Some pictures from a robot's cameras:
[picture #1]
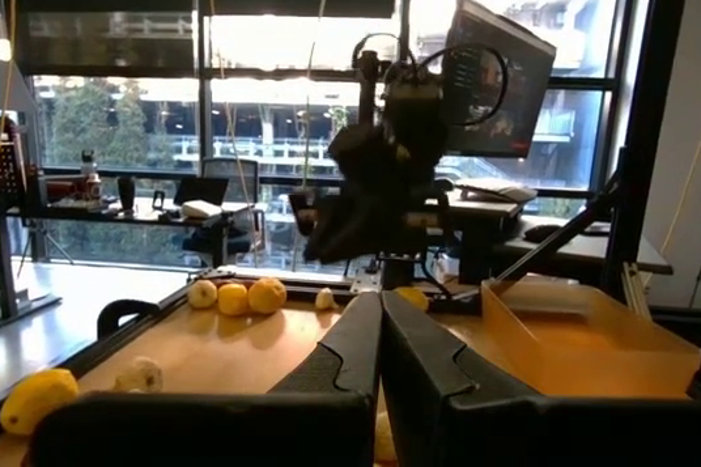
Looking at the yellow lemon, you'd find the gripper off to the right in this shot.
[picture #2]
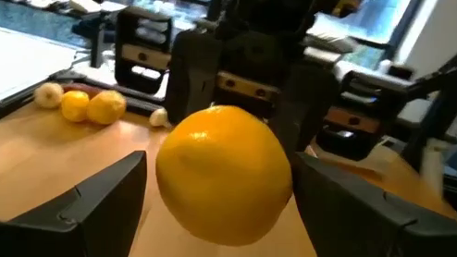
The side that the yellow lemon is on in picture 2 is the left.
